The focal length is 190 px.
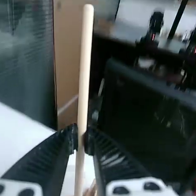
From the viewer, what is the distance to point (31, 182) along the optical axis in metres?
0.079

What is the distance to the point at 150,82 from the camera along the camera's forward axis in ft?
1.688

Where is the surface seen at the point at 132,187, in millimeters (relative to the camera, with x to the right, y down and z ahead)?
(14, 37, 78)

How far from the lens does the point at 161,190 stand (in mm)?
76

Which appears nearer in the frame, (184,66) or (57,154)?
(57,154)

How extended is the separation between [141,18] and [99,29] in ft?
2.168

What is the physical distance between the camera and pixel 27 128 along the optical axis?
0.499 m

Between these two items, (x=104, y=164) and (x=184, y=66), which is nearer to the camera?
(x=104, y=164)

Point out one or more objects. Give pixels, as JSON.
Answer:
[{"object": "chopstick", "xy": [86, 60]}]

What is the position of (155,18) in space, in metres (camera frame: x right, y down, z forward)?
(0.326, -0.453, 1.091)

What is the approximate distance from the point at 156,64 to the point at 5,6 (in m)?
0.932

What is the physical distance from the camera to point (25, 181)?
79 mm

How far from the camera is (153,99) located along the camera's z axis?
558mm

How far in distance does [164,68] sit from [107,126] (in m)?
0.690

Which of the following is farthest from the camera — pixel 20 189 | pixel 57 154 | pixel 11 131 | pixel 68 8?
pixel 68 8

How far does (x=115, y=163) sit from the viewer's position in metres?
0.096

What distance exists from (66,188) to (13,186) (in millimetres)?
371

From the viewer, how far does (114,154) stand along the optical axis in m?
0.103
